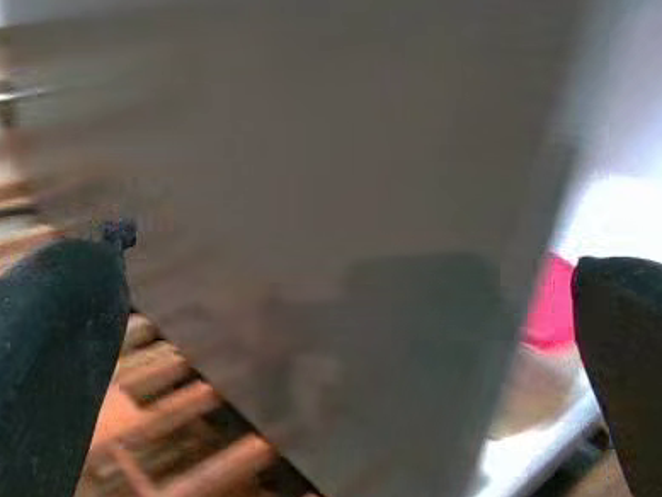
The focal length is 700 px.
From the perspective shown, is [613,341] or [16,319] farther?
[613,341]

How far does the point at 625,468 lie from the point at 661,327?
21mm

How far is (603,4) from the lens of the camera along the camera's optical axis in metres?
0.153

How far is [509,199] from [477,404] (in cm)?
7.6

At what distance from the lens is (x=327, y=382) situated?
0.922 ft

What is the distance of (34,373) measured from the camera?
0.065 metres

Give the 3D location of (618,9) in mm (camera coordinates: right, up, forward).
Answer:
(63, 53, 153)

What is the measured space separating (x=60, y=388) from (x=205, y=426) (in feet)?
0.966

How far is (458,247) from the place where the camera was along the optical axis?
20.6 cm

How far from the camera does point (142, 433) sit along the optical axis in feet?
1.130

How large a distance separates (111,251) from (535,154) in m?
0.120

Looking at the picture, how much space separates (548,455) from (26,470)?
29.0 cm

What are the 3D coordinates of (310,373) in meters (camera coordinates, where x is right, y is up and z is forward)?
(-0.009, -0.051, 0.286)

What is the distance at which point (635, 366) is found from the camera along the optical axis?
88 mm

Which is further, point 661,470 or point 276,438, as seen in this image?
point 276,438

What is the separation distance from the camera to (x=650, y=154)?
525 mm

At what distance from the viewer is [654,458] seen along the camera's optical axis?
0.275 feet

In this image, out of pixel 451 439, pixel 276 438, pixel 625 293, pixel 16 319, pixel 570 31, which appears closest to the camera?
pixel 16 319

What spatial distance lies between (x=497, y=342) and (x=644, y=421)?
0.421 feet

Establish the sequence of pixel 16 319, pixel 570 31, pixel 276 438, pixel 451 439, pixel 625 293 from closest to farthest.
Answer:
pixel 16 319 < pixel 625 293 < pixel 570 31 < pixel 451 439 < pixel 276 438

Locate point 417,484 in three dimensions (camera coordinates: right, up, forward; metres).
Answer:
(0.032, -0.088, 0.267)

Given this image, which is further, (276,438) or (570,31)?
(276,438)

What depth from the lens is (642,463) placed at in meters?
0.086
